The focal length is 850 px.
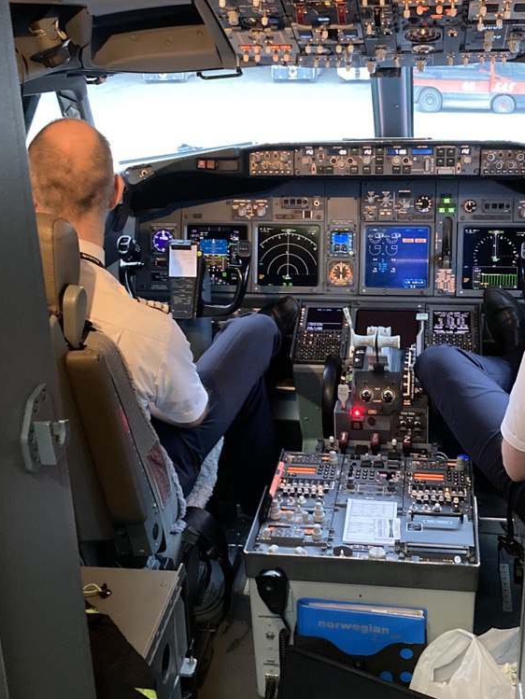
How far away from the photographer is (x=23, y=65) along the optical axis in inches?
127

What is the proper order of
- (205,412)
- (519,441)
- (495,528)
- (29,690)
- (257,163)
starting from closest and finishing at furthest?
(29,690), (519,441), (205,412), (495,528), (257,163)

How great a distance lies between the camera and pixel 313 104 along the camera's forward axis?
7.25 meters

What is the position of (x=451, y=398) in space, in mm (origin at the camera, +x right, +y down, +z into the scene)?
(761, 195, 3408)

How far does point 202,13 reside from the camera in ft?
10.6

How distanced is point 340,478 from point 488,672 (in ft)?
2.77

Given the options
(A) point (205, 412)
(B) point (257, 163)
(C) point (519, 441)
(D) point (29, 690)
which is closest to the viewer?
(D) point (29, 690)

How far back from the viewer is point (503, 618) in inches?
122

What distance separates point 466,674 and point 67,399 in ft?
4.25

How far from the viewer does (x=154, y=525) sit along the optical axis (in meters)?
2.52

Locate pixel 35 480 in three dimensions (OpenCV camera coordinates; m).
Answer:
(-0.33, 0.19, 1.28)

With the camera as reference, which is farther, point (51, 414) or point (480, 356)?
point (480, 356)

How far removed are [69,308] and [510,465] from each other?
1338 mm

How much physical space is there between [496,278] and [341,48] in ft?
5.46

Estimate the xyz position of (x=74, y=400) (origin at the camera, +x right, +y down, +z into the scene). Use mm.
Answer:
(-475, 130, 2178)

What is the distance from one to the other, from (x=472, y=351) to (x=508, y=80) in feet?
9.51

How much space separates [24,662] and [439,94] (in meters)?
5.34

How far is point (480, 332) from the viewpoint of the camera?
4522mm

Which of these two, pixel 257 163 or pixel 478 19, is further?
pixel 257 163

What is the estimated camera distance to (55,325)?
81.8 inches

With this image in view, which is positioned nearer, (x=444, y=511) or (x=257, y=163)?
(x=444, y=511)

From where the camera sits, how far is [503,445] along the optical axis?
2.48 meters

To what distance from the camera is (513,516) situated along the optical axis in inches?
132
